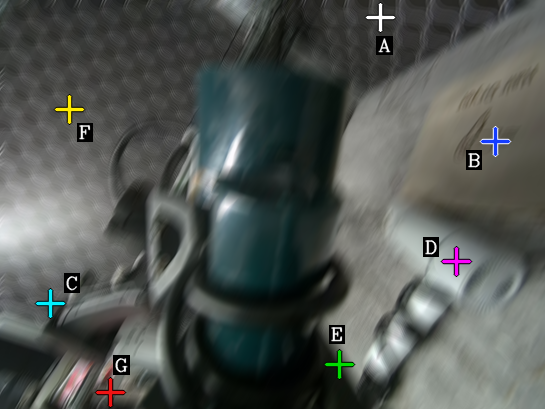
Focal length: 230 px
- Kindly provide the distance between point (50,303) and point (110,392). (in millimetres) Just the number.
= 443
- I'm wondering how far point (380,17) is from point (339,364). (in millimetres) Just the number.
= 709
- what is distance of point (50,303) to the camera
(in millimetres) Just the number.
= 591
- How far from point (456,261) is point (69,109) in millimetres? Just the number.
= 854
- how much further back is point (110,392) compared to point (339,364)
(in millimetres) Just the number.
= 746
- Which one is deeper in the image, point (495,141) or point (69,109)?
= point (69,109)
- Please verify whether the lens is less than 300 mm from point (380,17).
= No
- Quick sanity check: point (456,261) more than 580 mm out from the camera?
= No
